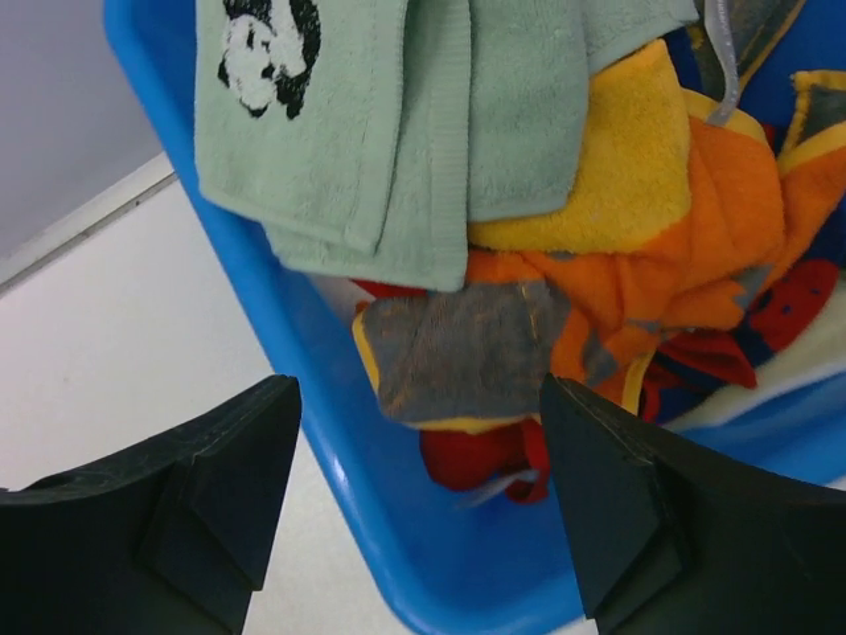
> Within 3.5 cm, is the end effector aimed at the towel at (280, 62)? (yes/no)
No.
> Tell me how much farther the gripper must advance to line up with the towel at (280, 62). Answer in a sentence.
Along where the gripper points, the separation between its tips and the towel at (280, 62) is 12.9 cm.
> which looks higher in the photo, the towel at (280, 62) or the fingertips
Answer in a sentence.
The towel at (280, 62) is higher in the photo.
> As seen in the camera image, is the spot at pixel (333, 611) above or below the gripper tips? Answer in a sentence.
The spot at pixel (333, 611) appears below the gripper tips in the camera image.
